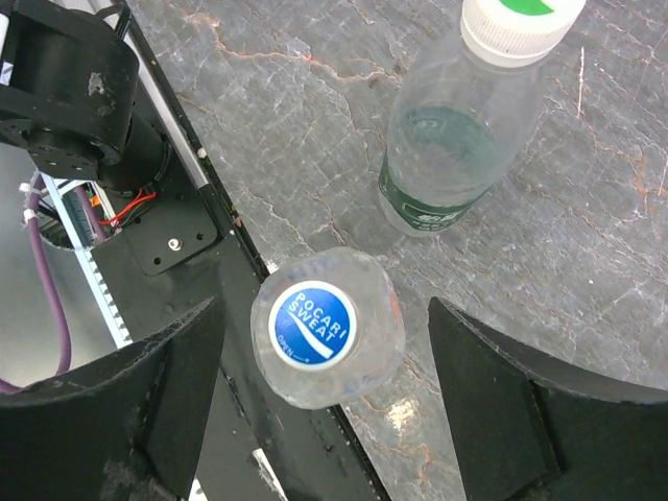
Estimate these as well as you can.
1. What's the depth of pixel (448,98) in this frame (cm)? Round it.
Roughly 16 cm.
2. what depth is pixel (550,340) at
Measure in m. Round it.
Roughly 0.31 m.
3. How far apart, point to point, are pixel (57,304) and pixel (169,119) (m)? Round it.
Roughly 0.18 m.
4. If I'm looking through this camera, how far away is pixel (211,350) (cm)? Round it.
Roughly 13 cm.
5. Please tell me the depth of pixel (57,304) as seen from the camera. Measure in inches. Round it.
Roughly 13 in.
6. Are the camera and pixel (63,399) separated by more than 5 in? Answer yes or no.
No.
